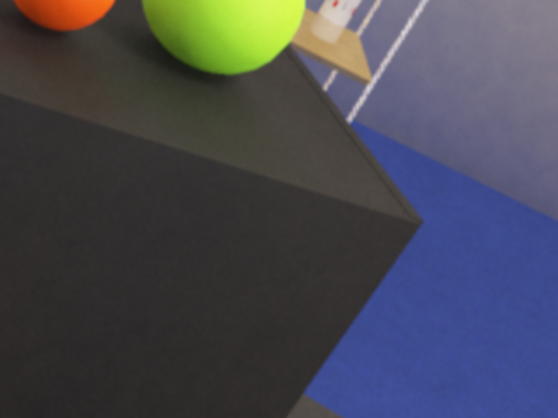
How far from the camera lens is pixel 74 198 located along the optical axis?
51.1 centimetres

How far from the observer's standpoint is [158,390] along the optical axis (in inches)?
23.31

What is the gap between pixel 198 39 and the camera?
0.58 metres

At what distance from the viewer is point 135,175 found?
51.6 centimetres

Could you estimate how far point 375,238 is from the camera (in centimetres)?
58.3

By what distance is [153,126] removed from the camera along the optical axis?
0.52 meters

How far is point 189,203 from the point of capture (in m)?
0.53
